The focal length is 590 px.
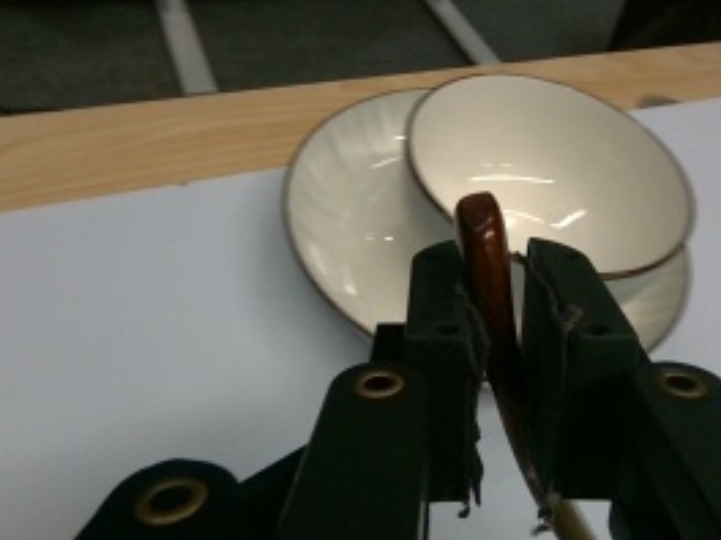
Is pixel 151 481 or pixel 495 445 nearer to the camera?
pixel 151 481

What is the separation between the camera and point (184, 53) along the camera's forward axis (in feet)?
4.606

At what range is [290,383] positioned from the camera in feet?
0.758

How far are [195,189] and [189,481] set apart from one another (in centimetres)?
24.6

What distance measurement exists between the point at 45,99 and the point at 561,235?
134.9 centimetres

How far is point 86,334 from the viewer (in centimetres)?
23.8

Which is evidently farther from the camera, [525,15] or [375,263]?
[525,15]

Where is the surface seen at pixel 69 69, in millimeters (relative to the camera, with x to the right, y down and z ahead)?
(-634, -443, 1402)

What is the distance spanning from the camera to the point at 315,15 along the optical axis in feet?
5.481

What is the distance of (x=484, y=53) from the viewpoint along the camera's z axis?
5.122 feet

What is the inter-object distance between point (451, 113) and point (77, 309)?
16.7cm

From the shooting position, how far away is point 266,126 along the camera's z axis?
36.3 centimetres

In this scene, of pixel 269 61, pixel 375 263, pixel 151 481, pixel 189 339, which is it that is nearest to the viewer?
pixel 151 481

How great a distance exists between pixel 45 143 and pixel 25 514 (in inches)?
8.23

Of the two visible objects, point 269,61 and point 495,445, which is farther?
point 269,61

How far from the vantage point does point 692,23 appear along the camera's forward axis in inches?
51.39

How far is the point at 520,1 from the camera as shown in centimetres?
188.2

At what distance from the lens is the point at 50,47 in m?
1.443

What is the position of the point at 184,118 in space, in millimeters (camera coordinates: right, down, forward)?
(-100, -88, 360)

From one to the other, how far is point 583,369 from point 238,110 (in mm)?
331

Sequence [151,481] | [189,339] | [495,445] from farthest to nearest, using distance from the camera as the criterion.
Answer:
[189,339] → [495,445] → [151,481]

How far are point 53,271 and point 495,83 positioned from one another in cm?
19.8

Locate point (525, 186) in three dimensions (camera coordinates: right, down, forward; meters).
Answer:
(0.075, -0.038, 0.261)
